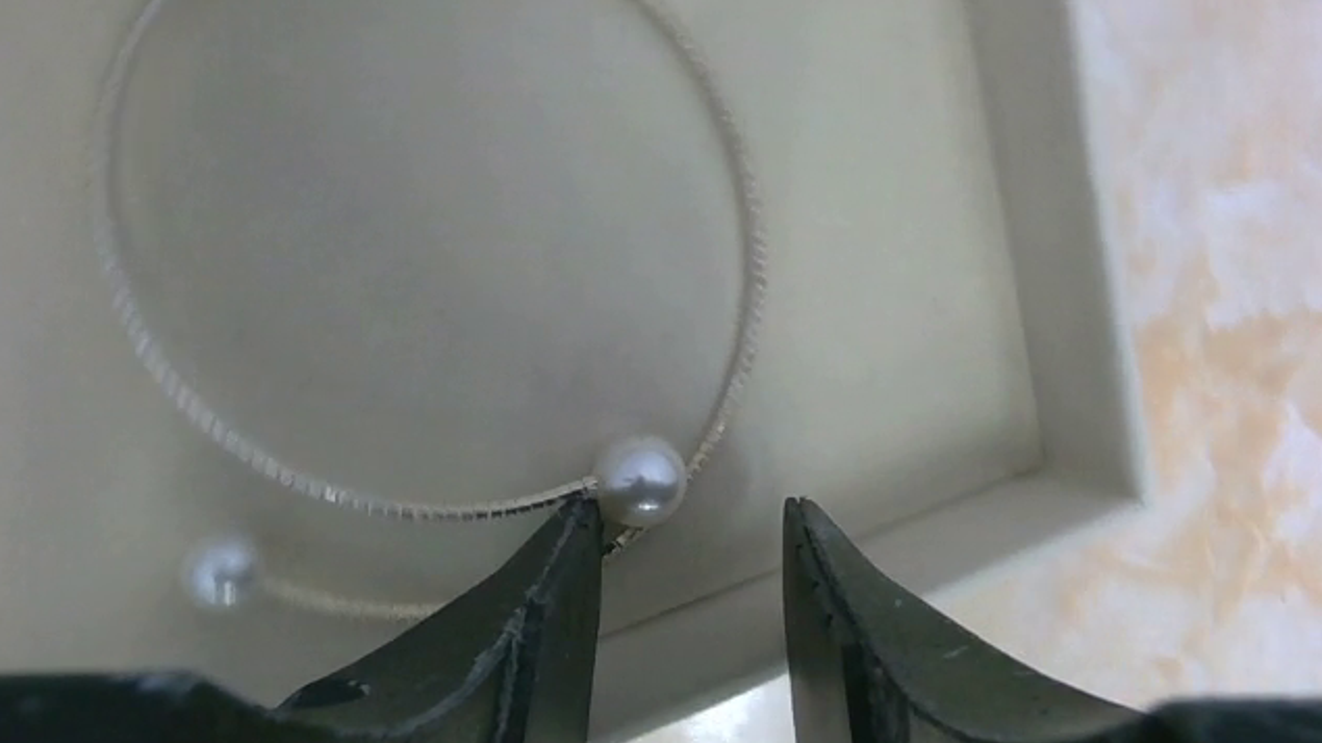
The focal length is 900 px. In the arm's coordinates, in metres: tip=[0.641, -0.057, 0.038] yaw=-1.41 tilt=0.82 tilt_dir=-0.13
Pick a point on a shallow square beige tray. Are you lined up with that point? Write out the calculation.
Shallow square beige tray: pixel (11, 490)
Where the gripper would land, going straight down: (678, 515)
Error right in the picture ≈ -0.099 m
Error up in the picture ≈ 0.010 m
Picture right, in the arm's axes = (cos(yaw), sin(yaw)) = (cos(-1.41), sin(-1.41)) = (0.160, -0.987)
Picture up, in the arm's axes = (-sin(yaw), cos(yaw)) = (0.987, 0.160)
Move = error right × picture right + error up × picture up = -0.099 × (0.160, -0.987) + 0.010 × (0.987, 0.160) = (-0.006, 0.099) m
Goal = tip + move = (0.641, -0.057) + (-0.006, 0.099) = (0.635, 0.042) m
Length of the move = √((-0.006)² + 0.099²) = 0.099 m
Lined up (within 0.02 m)? 0.099 ≥ 0.02, so no
